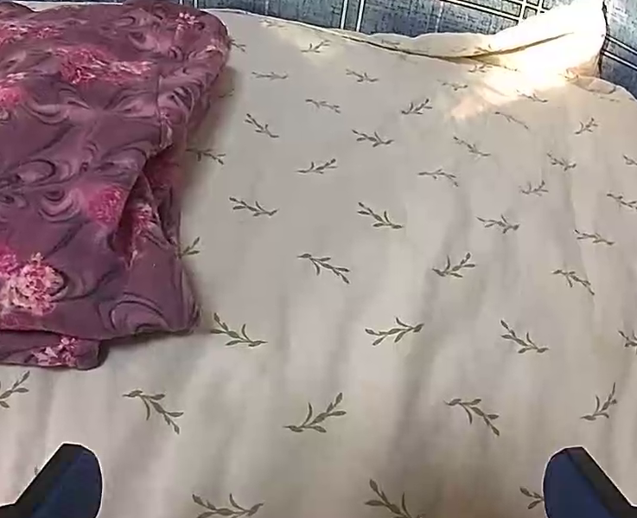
In camera coordinates, the spot at (268,277) has a depth of 24.9 cm.
The camera depth at the folded maroon floral garment at (8,186) is 20.3 cm.
Depth comparison of the cream leaf-print cushion at (397,307) and the spot at (171,302): the farther is the cream leaf-print cushion at (397,307).
Of the spot at (147,184) and the spot at (3,47), the one nearer the lens is the spot at (147,184).
Going straight from the cream leaf-print cushion at (397,307) to the folded maroon floral garment at (8,186) covers 18.7 cm.
